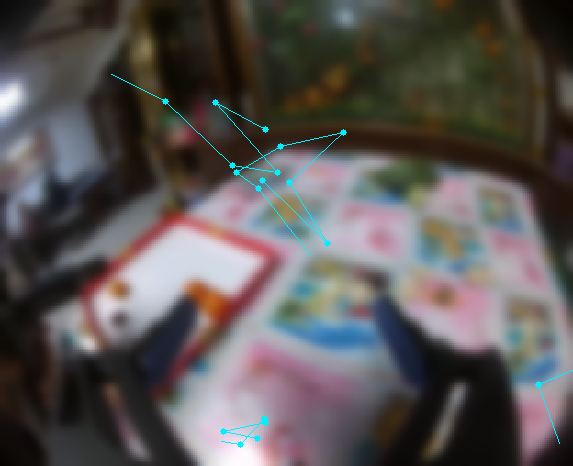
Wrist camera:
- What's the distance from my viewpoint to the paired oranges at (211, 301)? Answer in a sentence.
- It's about 22.6 cm away.
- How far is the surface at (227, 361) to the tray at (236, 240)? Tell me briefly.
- Around 18.0 cm, point to point.
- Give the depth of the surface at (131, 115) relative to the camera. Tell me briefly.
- Around 265.4 cm.
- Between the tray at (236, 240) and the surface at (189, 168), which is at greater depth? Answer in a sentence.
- The surface at (189, 168) is the more distant one.
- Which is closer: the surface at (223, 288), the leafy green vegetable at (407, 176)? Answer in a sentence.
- The surface at (223, 288) is closer to the camera.
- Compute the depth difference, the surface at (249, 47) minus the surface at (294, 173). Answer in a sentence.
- It's 50.4 cm deeper.
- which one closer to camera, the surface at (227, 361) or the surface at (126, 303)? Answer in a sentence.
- The surface at (227, 361) is closer to the camera.
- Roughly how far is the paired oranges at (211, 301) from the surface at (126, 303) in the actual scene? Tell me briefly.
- Roughly 17.2 cm in a straight line.
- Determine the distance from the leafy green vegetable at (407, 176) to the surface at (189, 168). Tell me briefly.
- Just about 211.5 cm.
